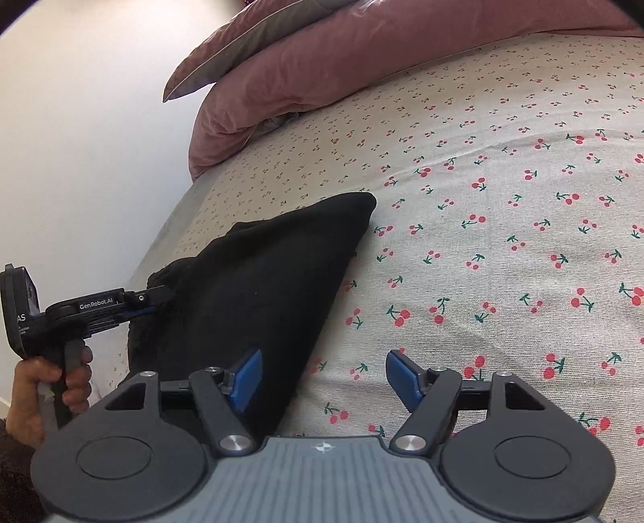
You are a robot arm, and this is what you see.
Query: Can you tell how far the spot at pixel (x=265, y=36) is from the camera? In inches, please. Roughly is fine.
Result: 21 inches
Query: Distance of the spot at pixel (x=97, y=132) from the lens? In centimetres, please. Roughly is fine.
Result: 93 centimetres
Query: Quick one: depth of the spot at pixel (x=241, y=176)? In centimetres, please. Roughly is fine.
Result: 59 centimetres
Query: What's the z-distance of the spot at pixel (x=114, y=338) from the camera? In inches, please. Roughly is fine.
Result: 21 inches
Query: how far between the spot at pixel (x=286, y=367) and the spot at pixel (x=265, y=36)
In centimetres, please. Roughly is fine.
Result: 75 centimetres
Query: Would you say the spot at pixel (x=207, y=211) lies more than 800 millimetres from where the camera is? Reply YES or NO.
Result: NO
